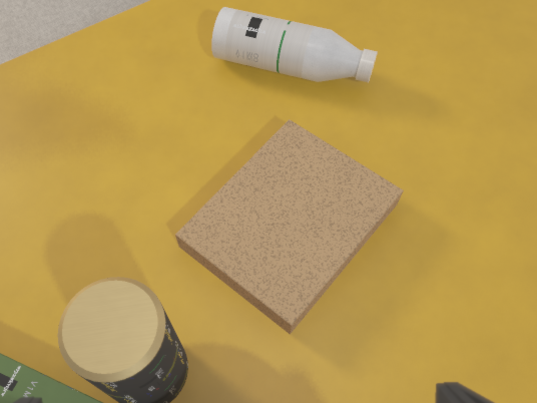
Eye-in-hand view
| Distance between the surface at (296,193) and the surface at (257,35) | 7 in |
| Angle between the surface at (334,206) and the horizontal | 0° |
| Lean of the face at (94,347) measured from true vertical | 90° |
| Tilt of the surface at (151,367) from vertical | 1° |
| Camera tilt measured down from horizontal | 59° |
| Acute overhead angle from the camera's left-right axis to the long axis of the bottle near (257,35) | 18° |
